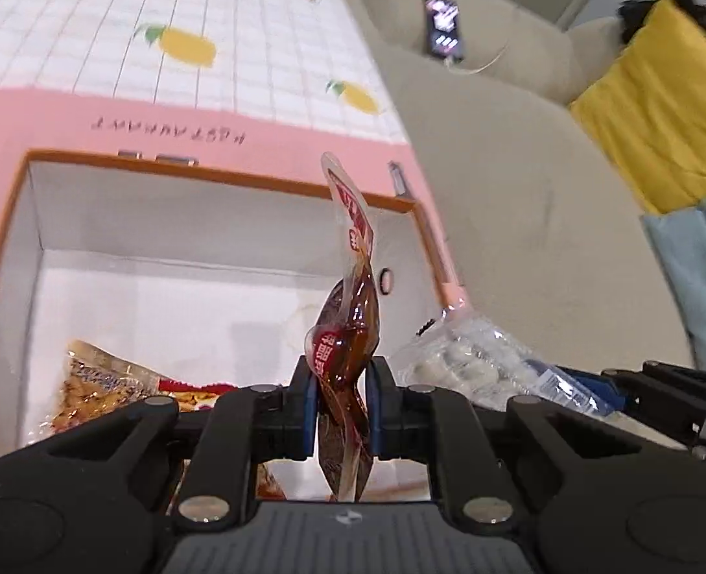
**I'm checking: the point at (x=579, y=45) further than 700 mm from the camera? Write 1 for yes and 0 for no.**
1

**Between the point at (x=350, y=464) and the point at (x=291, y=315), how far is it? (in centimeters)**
27.8 cm

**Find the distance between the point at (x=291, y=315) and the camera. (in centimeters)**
41.4 cm

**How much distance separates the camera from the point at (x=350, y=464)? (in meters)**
0.143 m

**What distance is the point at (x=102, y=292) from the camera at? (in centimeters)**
35.0 cm

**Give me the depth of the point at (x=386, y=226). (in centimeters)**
39.4 cm

